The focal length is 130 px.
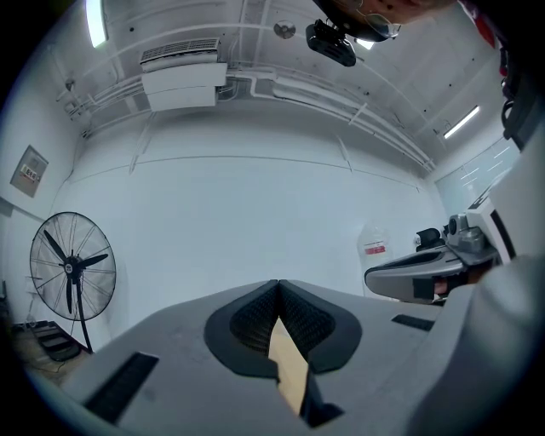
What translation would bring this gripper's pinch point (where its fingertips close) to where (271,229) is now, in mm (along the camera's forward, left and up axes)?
(887, 41, -41)

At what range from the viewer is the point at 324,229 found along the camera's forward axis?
1104 millimetres

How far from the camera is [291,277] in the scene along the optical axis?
910 millimetres

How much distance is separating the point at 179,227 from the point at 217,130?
1.14 meters

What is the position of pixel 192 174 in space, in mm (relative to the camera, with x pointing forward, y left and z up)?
(997, 732, 384)

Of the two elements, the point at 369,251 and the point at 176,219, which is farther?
the point at 369,251

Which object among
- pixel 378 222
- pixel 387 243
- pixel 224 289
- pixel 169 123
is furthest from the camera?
pixel 169 123

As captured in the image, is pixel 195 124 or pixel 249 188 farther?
pixel 195 124

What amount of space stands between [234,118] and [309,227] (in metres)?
1.60

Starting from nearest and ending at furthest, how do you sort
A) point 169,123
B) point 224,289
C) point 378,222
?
1. point 224,289
2. point 378,222
3. point 169,123

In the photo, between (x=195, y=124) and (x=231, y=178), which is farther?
(x=195, y=124)

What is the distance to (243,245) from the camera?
908mm

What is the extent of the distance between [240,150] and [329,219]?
3.630 feet

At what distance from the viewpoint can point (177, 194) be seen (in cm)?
90.6

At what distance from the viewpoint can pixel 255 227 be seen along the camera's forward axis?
97.2 centimetres

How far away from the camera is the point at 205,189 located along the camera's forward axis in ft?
3.21

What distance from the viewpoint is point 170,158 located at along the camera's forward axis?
3.264 feet

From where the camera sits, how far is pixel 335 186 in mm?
1319

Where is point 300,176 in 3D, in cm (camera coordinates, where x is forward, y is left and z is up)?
(124.6, -24.7, 40.9)

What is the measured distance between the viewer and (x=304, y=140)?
1476 mm

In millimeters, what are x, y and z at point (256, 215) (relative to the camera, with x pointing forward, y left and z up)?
(1009, 148, 19)

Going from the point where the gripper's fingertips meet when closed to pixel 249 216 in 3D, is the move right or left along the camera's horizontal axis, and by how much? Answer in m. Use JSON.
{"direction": "left", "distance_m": 0.214}

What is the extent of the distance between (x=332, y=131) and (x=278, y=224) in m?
1.85

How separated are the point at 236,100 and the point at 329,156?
160.0 centimetres

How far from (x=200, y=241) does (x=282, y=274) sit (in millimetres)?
642

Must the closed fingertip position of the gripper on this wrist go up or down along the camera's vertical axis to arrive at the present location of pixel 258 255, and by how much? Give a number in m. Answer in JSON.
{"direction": "down", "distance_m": 0.221}

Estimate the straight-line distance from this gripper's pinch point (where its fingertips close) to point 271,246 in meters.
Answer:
0.86
